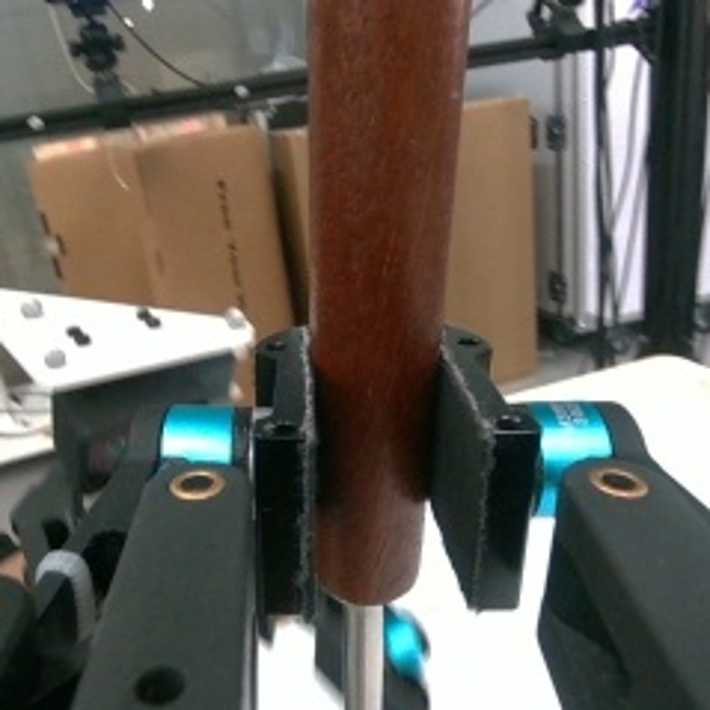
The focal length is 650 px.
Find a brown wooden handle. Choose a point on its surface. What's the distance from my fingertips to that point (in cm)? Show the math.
Where the fingertips would meet: pixel (351, 393), depth ≈ 11.2 cm
Brown wooden handle: pixel (384, 43), depth ≈ 7.4 cm
Ahead = object depth − fingertip depth = 7.4 − 11.2 = -3.8 cm
Right of the fingertips ≈ 0.1 cm
Down from the fingertips ≈ -4.2 cm
Straight-line distance = √(ahead² + right² + down²) = √((-3.8)² + 0.1² + (-4.2)²) = 5.7 cm
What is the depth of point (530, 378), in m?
2.15
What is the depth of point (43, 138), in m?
1.07
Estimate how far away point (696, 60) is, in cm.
119.7
